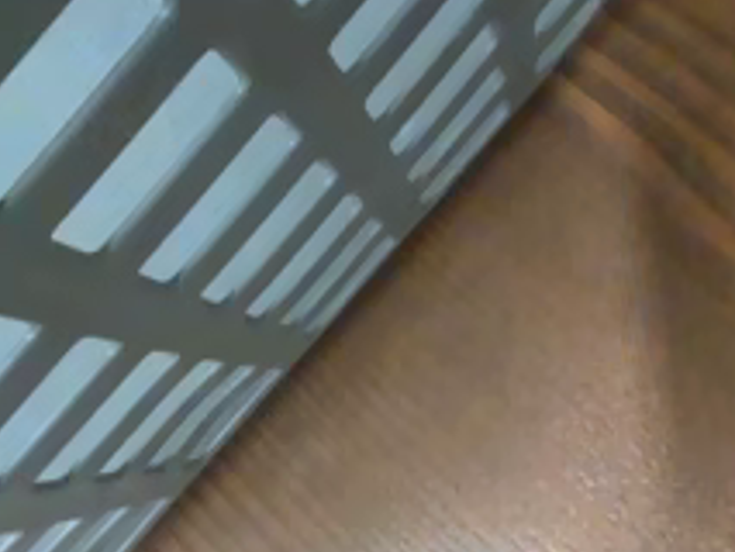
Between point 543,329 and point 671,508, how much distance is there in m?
0.05

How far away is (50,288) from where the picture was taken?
4.86 inches

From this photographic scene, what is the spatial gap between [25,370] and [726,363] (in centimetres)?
18.1

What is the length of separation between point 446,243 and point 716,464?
0.09 m

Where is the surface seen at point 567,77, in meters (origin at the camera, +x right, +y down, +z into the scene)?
(0.051, -0.050, 0.286)

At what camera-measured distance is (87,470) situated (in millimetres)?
175

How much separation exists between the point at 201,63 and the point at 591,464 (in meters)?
0.17

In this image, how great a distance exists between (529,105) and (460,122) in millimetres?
80

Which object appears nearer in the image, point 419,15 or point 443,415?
point 419,15

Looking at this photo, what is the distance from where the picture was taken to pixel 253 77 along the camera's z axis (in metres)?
0.13

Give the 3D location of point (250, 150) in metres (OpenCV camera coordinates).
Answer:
(-0.014, -0.015, 0.140)

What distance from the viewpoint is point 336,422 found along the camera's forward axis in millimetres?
283

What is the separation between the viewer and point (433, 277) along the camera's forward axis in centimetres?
28.4

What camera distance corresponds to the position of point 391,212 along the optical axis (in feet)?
0.71

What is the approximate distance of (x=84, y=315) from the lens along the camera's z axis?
0.441 feet

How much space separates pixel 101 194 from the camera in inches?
4.70

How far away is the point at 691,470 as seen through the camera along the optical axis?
0.26 m

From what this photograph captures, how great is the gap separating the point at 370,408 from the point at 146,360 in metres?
0.12

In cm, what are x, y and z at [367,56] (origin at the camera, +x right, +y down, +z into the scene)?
(0.0, -2.9, 15.0)
